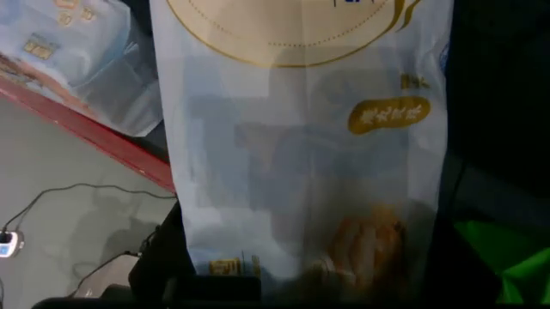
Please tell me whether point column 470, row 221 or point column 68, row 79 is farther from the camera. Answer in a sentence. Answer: Point column 470, row 221, it's more distant.
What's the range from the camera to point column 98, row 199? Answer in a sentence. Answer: Its depth is about 1092 millimeters.
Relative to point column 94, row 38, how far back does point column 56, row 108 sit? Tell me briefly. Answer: 124 millimeters, approximately.
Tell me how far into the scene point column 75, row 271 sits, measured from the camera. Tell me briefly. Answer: 1051 millimeters or so.
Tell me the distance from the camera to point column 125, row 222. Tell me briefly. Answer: Roughly 1083 millimeters from the viewpoint.
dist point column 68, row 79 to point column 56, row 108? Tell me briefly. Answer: About 169 millimeters, straight-line.
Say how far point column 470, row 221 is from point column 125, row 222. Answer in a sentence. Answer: They're about 1135 millimeters apart.
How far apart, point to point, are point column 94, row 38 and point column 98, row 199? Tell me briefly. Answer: Close to 1113 millimeters.
